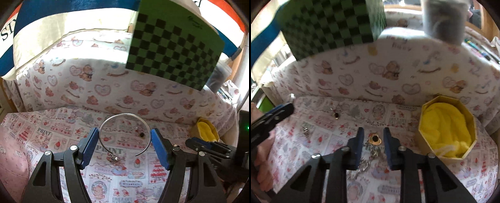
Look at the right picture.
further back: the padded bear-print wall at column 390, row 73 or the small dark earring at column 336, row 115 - the small dark earring
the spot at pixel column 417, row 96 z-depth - 18.0 cm
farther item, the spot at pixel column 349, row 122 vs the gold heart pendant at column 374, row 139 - the spot at pixel column 349, row 122
